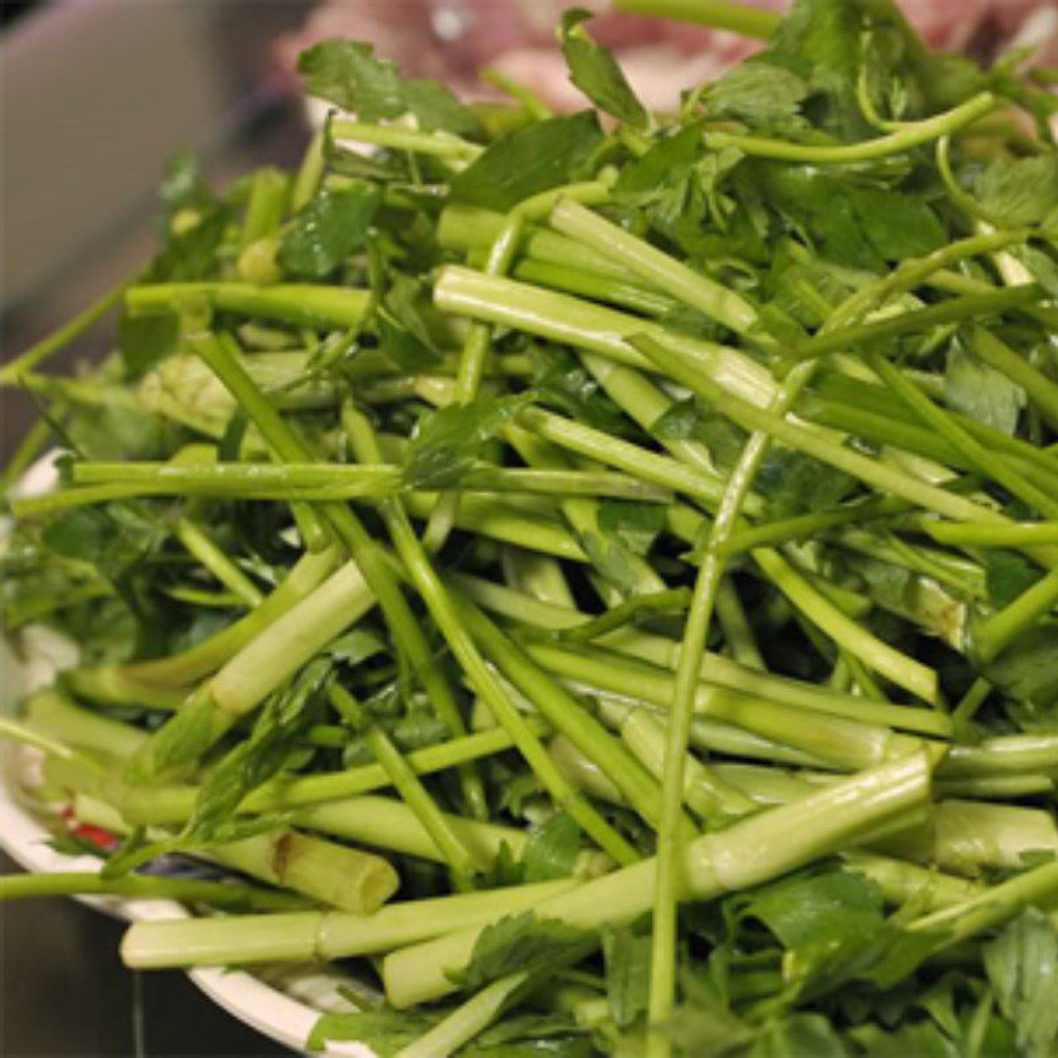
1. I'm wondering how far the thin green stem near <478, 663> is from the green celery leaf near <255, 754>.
around 3.2 cm
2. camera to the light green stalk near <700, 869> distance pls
around 25.8 cm
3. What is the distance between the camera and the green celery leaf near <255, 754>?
around 28.4 cm
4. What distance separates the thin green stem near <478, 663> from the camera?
around 27.6 cm
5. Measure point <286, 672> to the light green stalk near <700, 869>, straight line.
around 6.4 cm
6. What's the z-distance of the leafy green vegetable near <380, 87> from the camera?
around 32.0 cm
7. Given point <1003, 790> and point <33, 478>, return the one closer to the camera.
point <1003, 790>
